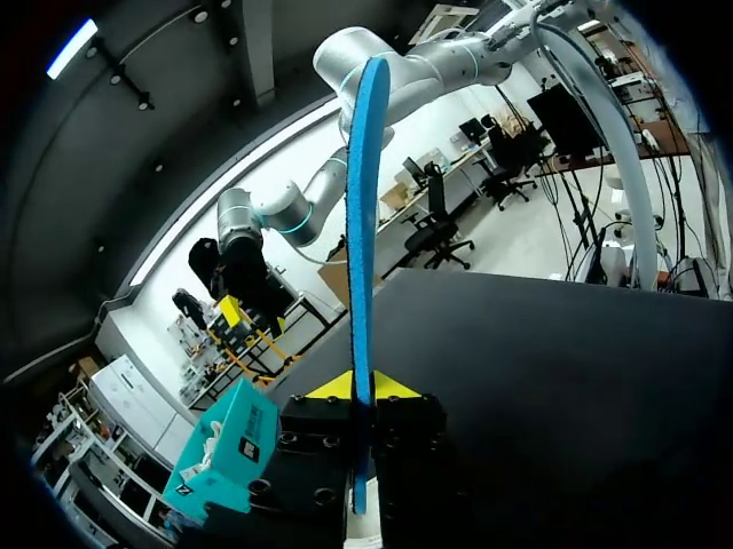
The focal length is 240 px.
The camera's distance to point x=561, y=183 comes out to 1.94 metres.
The 3D distance between point x=389, y=241 and point x=360, y=292 comes to 3.28 metres.
Between point x=249, y=329 and point x=389, y=241, the nearer to the camera turns out to be point x=249, y=329.
The Euclidean distance from point x=249, y=329 to point x=561, y=183 measures 4.09 metres.
